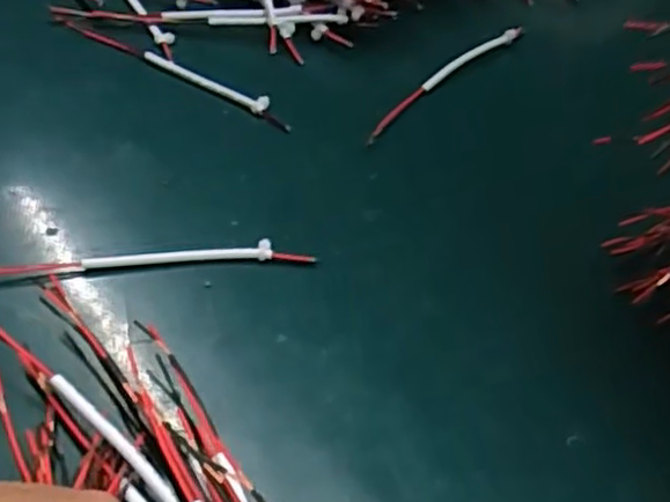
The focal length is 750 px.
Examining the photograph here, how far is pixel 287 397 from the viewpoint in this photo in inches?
10.72

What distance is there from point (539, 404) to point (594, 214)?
103 millimetres

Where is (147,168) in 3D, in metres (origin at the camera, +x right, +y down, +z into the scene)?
(-0.085, -0.037, 0.342)

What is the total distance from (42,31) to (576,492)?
35.1 cm

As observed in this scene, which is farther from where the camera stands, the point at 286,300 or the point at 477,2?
the point at 477,2

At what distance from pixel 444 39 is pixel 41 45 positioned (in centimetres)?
21.9

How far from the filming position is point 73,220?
31.5 cm

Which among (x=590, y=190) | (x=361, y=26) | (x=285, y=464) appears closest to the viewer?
(x=285, y=464)

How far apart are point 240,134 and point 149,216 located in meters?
0.07

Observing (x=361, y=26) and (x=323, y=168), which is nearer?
(x=323, y=168)

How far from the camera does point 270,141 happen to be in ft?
1.19

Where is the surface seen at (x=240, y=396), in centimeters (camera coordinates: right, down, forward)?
(-3.4, 5.2, 27.2)

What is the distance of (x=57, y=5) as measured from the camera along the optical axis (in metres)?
0.42

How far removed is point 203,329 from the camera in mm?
289

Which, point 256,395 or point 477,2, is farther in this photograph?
point 477,2

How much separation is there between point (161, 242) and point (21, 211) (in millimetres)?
59

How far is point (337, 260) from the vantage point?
0.31 meters

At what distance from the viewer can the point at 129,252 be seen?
0.31 meters

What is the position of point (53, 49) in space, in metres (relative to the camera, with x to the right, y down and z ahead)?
(-0.147, -0.106, 0.398)

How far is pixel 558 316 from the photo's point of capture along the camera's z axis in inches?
12.02

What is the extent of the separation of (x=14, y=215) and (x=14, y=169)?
29 millimetres

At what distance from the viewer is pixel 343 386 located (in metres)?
0.28

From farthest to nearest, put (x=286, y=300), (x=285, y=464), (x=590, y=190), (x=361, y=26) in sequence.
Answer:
(x=361, y=26) → (x=590, y=190) → (x=286, y=300) → (x=285, y=464)
